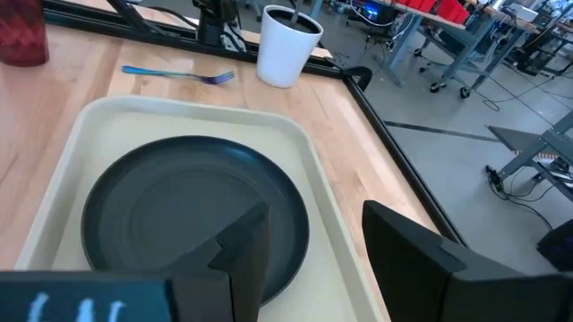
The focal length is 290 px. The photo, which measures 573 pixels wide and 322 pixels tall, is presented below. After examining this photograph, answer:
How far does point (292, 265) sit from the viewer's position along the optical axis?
13.22 inches

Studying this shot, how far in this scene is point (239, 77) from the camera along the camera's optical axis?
64.3 centimetres

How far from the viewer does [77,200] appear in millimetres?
329

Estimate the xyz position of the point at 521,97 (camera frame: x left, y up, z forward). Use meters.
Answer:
(-3.387, 0.932, 4.127)

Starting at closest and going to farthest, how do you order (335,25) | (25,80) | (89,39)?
(25,80) < (89,39) < (335,25)

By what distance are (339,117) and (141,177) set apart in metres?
0.437

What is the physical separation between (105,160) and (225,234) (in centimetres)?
37.7

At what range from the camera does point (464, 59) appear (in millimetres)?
2955

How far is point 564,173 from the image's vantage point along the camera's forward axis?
2263mm

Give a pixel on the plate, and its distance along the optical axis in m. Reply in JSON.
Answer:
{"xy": [193, 215], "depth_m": 0.355}

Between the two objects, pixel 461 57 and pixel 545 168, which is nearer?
pixel 545 168

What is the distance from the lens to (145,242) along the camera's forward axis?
312 mm

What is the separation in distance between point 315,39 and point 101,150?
438mm

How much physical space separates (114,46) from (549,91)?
20.901 feet

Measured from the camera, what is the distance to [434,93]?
127.15 inches

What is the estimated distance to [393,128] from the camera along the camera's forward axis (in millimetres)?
2380

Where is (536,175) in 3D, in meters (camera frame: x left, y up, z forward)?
(-2.137, -0.113, 2.445)

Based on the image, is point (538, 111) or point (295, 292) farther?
point (538, 111)
